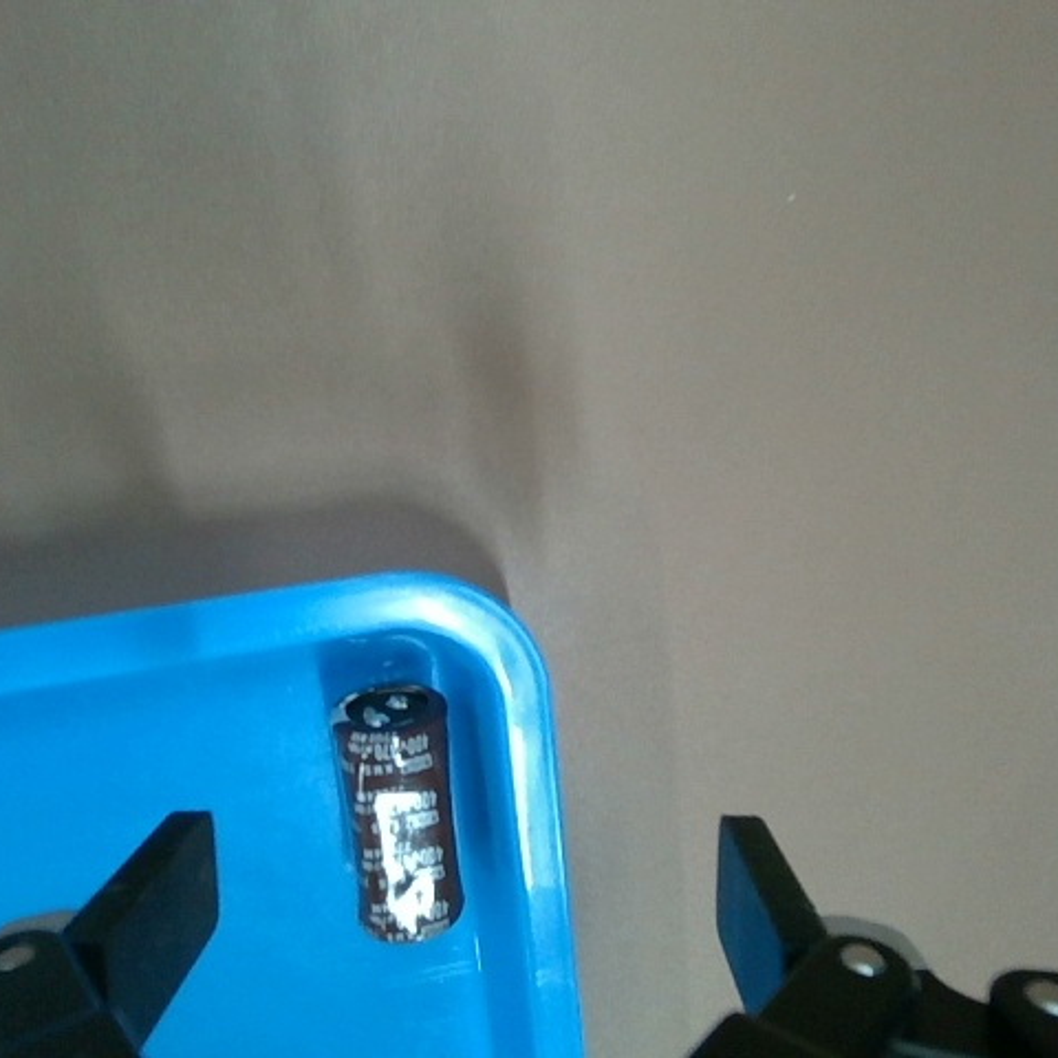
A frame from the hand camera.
Prompt: Jaw opening for the small dark cylindrical electrolytic capacitor seen at (389, 728) (m)?
Response: 0.024 m.

Prompt: What's the z-distance of the small dark cylindrical electrolytic capacitor seen at (389, 728) from the camera (m)?
Response: 0.204 m.

Prompt: length the small dark cylindrical electrolytic capacitor seen at (389, 728) please
Report lengths in m.
Response: 0.064 m.

